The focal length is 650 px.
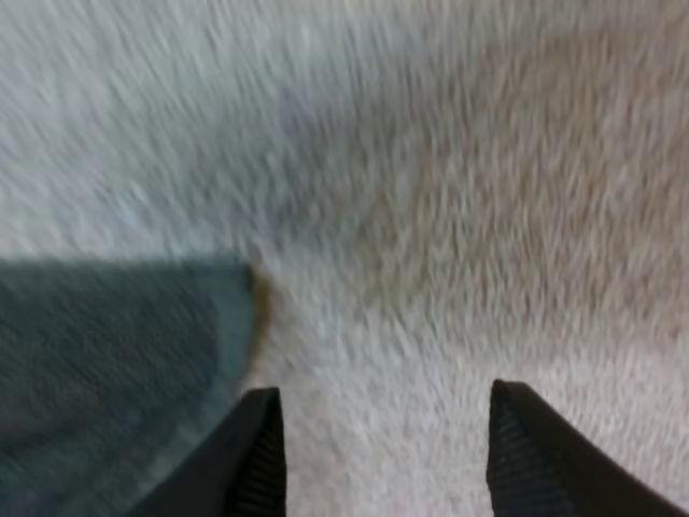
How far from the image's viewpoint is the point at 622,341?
159mm

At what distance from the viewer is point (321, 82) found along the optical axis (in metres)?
0.148

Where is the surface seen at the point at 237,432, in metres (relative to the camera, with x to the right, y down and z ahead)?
(-0.018, 0.025, 0.102)

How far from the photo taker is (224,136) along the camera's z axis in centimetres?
15.2

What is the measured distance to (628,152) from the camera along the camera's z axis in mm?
148

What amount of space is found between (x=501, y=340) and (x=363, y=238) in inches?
1.64

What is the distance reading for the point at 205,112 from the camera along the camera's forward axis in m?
0.152

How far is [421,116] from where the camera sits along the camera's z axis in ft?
0.489

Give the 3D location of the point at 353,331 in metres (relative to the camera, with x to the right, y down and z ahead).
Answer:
(0.000, 0.016, 0.165)

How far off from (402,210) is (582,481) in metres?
0.086

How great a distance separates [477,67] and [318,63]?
0.035 meters

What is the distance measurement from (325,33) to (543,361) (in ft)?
0.303

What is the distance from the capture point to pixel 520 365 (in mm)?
161

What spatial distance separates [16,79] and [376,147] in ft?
0.280

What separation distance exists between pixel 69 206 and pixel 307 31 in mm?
73

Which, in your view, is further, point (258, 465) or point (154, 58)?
point (154, 58)

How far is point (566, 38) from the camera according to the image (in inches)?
5.66

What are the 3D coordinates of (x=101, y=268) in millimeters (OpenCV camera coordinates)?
(-63, 0, 167)

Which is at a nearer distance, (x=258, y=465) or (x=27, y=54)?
(x=258, y=465)

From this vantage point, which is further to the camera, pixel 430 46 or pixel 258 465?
pixel 430 46

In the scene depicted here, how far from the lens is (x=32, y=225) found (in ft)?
0.543
